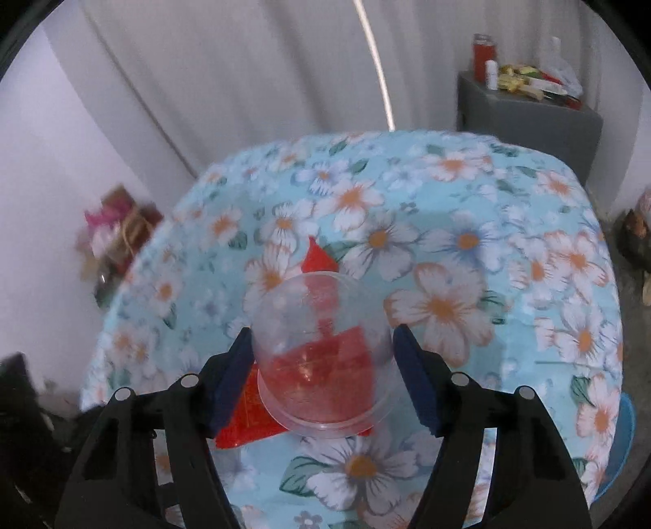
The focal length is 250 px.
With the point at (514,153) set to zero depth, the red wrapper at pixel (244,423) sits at -10.0 centimeters.
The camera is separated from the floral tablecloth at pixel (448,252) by 17.6 centimeters.
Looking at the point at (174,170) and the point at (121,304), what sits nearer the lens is the point at (121,304).
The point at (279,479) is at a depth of 12.1 centimeters.
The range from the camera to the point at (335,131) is 92.9 centimeters.
